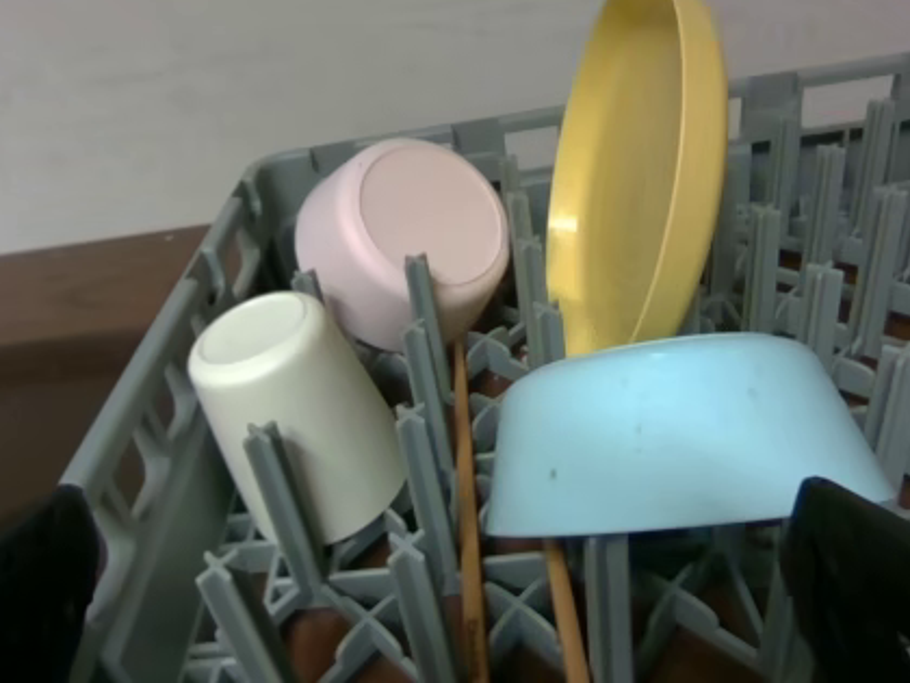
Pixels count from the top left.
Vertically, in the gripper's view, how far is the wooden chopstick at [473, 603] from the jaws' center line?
down by 13.2 centimeters
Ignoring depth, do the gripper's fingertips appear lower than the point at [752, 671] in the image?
no
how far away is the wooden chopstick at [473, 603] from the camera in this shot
24.6 centimeters
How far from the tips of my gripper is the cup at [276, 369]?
16.5 centimeters
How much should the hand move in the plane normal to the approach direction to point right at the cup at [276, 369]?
left by 5.5 centimeters / down by 5.9 centimeters
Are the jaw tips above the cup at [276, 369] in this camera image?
no
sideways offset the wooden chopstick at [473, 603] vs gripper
right by 1.6 centimeters
